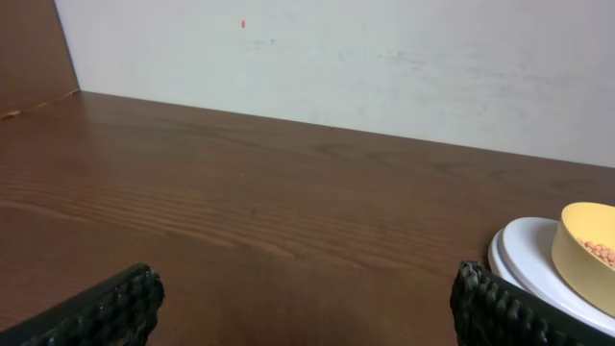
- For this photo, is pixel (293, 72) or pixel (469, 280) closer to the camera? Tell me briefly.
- pixel (469, 280)
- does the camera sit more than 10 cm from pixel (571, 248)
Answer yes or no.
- yes
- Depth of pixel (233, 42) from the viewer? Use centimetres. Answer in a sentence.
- Its depth is about 56.2 cm.
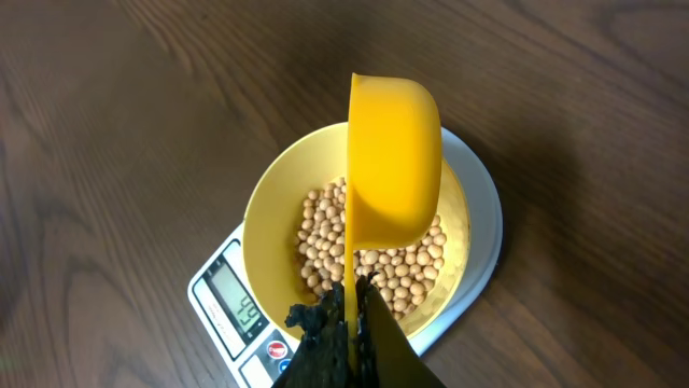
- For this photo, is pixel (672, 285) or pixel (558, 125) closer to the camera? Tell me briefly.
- pixel (672, 285)
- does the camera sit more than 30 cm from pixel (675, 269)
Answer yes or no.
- no
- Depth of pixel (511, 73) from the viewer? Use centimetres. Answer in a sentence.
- Its depth is about 27.1 cm.
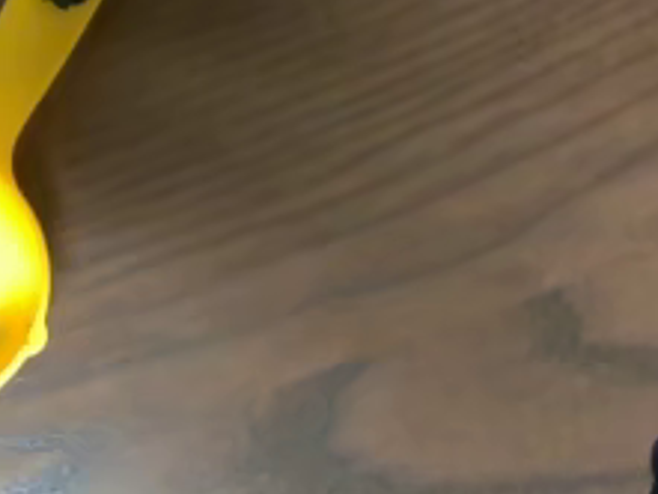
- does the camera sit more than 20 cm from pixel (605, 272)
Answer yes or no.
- yes
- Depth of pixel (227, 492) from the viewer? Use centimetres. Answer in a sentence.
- Its depth is about 24.7 cm.
